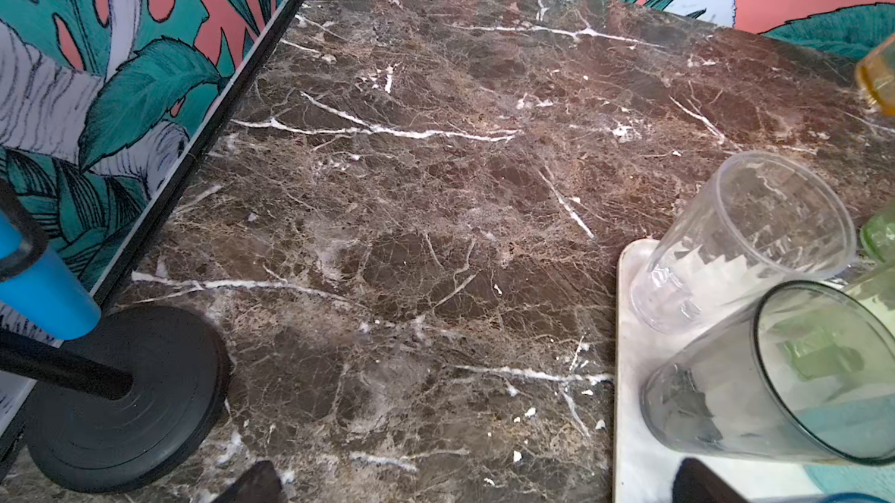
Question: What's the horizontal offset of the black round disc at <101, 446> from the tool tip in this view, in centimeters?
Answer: left 23.1

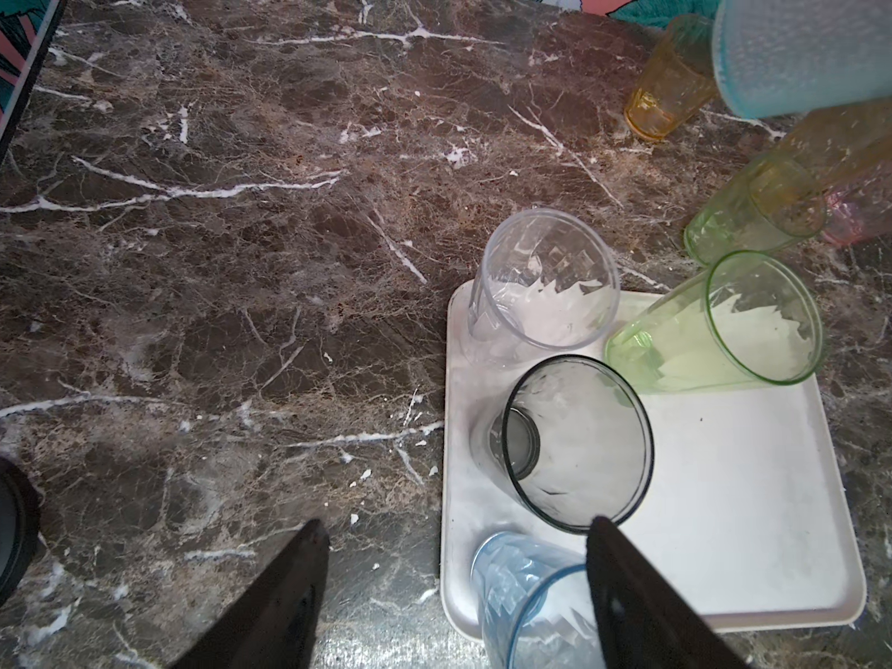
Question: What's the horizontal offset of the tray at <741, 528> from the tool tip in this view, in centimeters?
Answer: right 26.0

